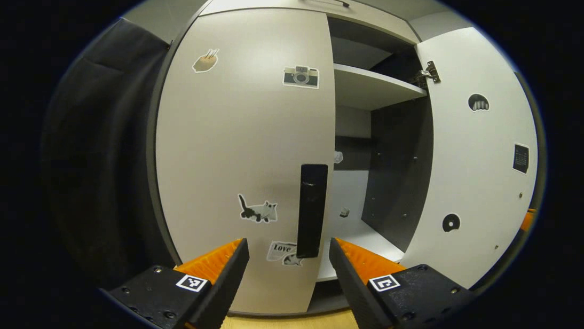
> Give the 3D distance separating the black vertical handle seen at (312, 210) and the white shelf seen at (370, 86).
~308 mm
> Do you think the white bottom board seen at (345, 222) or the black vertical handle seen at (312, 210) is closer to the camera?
the black vertical handle
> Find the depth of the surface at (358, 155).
~527 mm
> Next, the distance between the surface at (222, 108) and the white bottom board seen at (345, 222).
~538 mm
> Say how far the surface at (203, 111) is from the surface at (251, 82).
~76 mm
